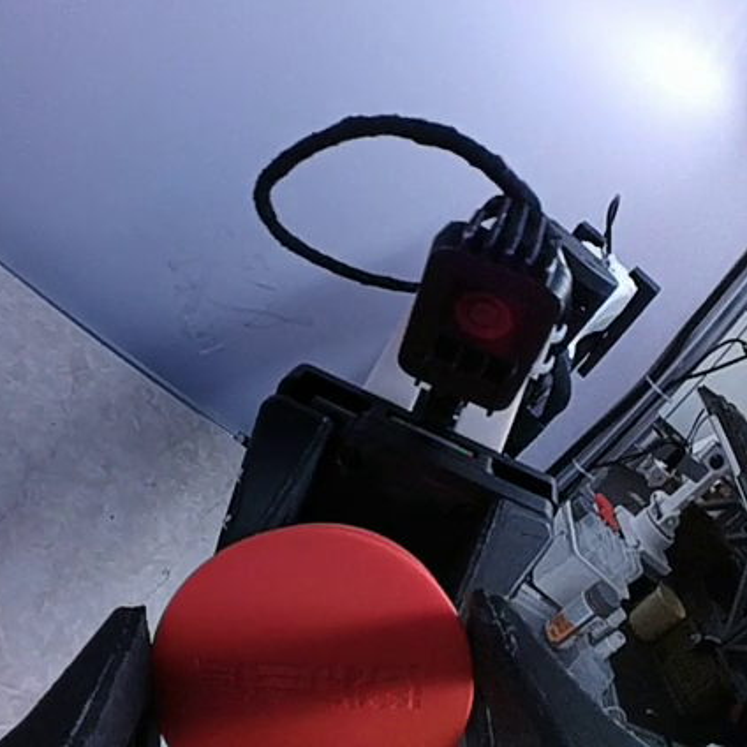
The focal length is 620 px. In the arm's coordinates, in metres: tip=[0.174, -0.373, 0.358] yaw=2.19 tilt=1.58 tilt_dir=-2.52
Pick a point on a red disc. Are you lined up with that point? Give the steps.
Red disc: at (310, 633)
Going straight down, the gripper lands at: (307, 632)
Gap right in the image ≈ -0.005 m
Gap up in the image ≈ -0.007 m
Image right, in the arm's axes = (cos(yaw), sin(yaw)) = (cos(2.19), sin(2.19)) = (-0.580, 0.814)
Image up, in the arm's axes = (-sin(yaw), cos(yaw)) = (-0.814, -0.580)
Move = gap right × image right + gap up × image up = -0.005 × (-0.580, 0.814) + (-0.007) × (-0.814, -0.580) = (0.009, 0.000) m
Target = tip + move = (0.174, -0.373) + (0.009, 0.000) = (0.183, -0.373) m
Length of the move = √(0.009² + 0.000²) = 0.009 m
Lined up (within 0.02 m)? 0.009 < 0.02, so yes
